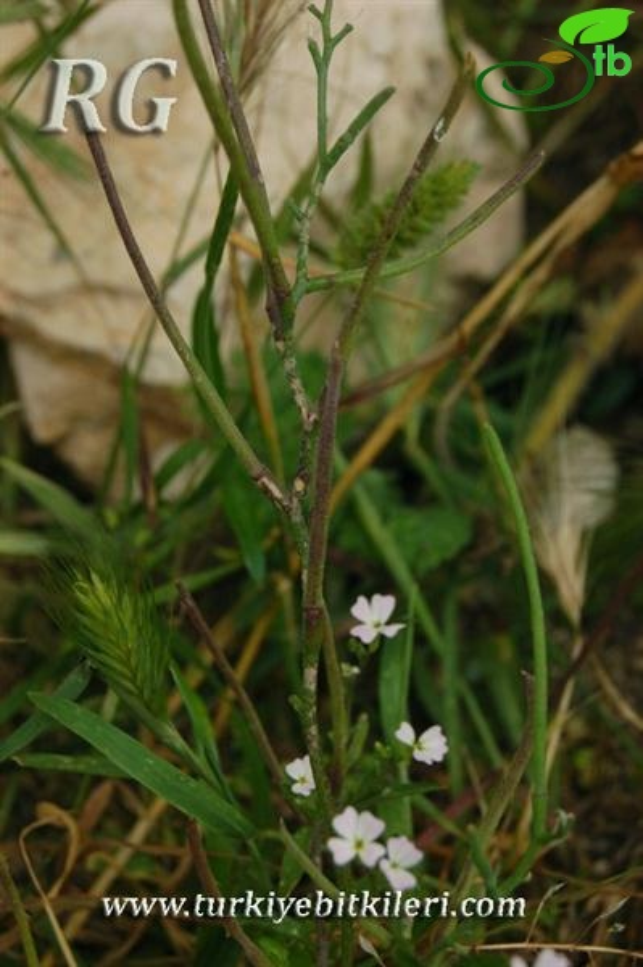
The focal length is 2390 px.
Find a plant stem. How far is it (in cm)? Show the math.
Pixel: (332, 411)
Edge pixels: (313, 769), (468, 58)
Apparent size = sqrt((468 - 313)^2 + (769 - 58)^2) = 728 px
Physical size: about 16.1 cm
Depth = focal length * physical size / apparent size = 2390 * 16.1 / 728 = 52.9 cm
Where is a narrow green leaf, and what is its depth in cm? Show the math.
Pixel: (147, 767)
Edge pixels: (33, 693), (250, 835)
Apparent size = sqrt((250 - 33)^2 + (835 - 693)^2) = 259 px
Physical size: about 6.5 cm
Depth = focal length * physical size / apparent size = 2390 * 6.5 / 259 = 60.0 cm
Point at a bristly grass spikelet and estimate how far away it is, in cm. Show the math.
Pixel: (120, 635)
Edge pixels: (82, 569), (160, 711)
Apparent size = sqrt((160 - 82)^2 + (711 - 569)^2) = 162 px
Physical size: about 3.9 cm
Depth = focal length * physical size / apparent size = 2390 * 3.9 / 162 = 57.5 cm
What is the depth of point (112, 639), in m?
0.571
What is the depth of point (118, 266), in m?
0.848
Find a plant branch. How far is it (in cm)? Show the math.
Pixel: (535, 634)
Edge pixels: (487, 424), (545, 840)
Apparent size = sqrt((545 - 487)^2 + (840 - 424)^2) = 420 px
Physical size: about 10.2 cm
Depth = focal length * physical size / apparent size = 2390 * 10.2 / 420 = 58.0 cm
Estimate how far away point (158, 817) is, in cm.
74.6
